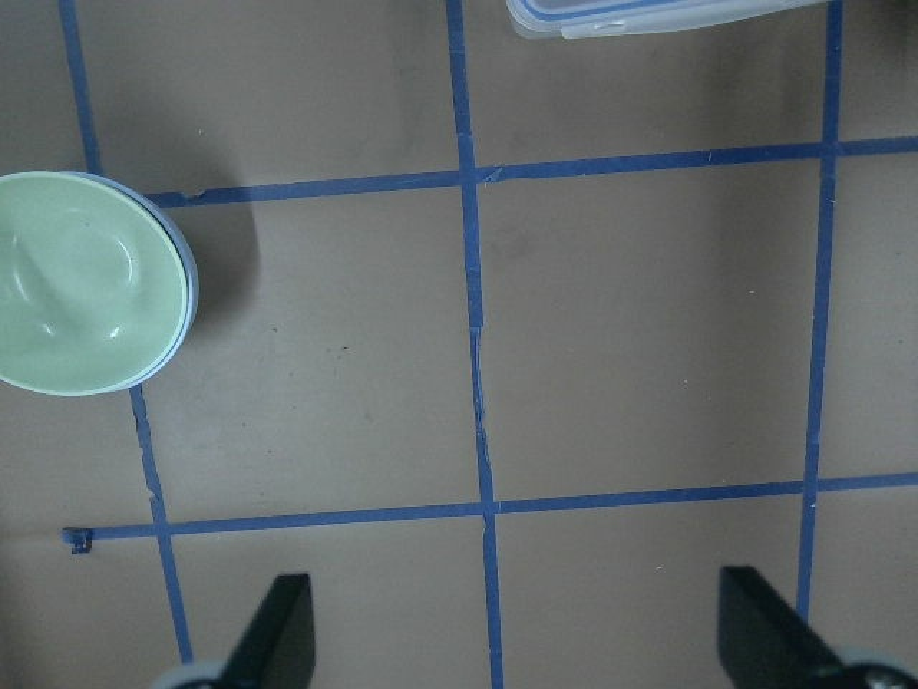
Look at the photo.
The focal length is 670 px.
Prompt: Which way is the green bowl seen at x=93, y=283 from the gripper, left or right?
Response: left

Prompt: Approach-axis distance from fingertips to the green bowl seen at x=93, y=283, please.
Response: 28.9 centimeters

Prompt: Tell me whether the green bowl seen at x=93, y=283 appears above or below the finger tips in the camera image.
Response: above

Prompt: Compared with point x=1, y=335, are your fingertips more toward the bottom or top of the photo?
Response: bottom

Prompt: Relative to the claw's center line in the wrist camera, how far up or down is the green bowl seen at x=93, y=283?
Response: 6.7 centimeters up

